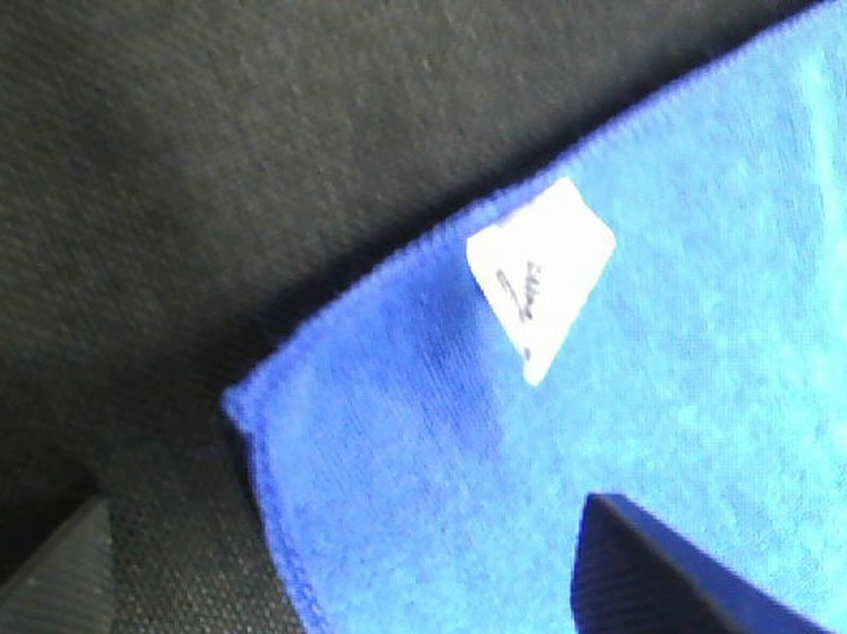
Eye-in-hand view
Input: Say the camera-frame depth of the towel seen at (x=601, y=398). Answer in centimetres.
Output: 15.9 centimetres
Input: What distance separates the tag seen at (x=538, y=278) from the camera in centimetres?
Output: 14.7 centimetres
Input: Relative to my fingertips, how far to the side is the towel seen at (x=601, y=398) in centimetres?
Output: right 5.3 centimetres
